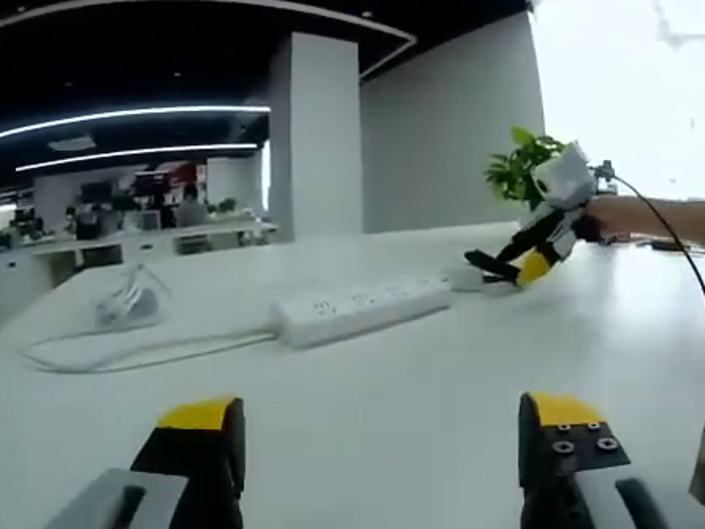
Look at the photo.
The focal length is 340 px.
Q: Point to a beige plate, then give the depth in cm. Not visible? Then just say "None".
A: None
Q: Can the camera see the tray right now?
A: No.
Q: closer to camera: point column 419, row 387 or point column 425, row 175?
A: Point column 419, row 387.
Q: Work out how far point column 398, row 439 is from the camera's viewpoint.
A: About 17.2 centimetres.
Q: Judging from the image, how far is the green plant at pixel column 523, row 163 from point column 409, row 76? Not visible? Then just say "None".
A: About 281.2 centimetres.
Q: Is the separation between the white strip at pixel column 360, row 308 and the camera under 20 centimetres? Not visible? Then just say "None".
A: No.
